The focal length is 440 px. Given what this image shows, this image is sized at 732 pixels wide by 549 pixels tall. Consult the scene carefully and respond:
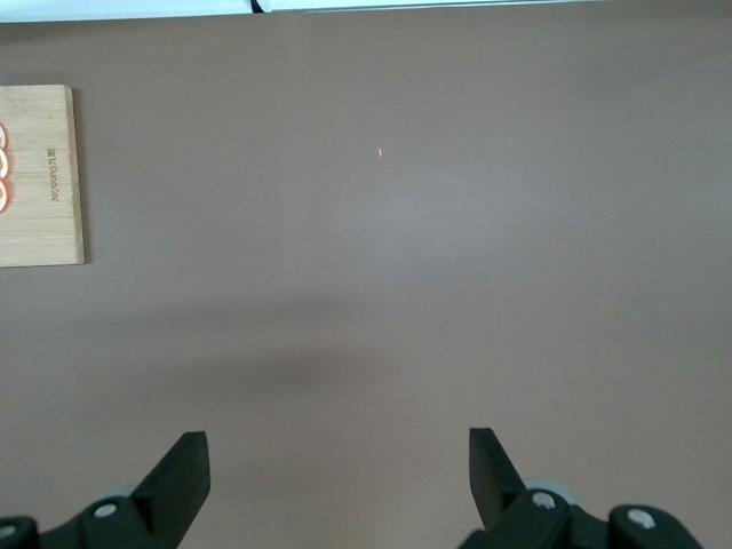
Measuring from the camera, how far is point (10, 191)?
0.583 m

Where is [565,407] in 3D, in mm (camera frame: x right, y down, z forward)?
(281, 188, 629)

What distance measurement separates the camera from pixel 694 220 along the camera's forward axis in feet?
2.023

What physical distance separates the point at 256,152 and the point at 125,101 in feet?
0.631

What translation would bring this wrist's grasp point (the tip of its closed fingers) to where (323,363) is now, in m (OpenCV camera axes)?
(-0.053, 0.062, 0.457)

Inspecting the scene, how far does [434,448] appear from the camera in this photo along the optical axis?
62.9 cm

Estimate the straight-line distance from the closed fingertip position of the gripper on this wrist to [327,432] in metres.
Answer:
0.492

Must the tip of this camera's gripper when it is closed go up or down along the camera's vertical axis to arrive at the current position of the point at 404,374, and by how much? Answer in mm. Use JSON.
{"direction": "down", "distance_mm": 78}

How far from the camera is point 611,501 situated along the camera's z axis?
63.7 centimetres

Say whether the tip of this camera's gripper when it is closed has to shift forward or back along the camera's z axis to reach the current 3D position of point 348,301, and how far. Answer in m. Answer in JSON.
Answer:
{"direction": "forward", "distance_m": 0.453}

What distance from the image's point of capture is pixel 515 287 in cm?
61.9

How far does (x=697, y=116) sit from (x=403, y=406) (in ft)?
1.890

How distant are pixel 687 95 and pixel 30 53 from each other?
2.957ft

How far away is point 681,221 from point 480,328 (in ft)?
1.050

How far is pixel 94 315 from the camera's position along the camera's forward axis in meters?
0.613

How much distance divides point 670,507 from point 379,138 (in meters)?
0.676

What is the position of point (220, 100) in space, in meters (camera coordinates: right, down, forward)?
(-0.203, -0.241, 0.600)

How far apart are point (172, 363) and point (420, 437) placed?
365 millimetres

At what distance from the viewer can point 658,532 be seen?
91 millimetres

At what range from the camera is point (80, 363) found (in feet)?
2.021

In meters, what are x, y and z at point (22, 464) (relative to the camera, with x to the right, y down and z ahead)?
(-0.491, 0.267, 0.622)

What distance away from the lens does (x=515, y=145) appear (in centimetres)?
60.8
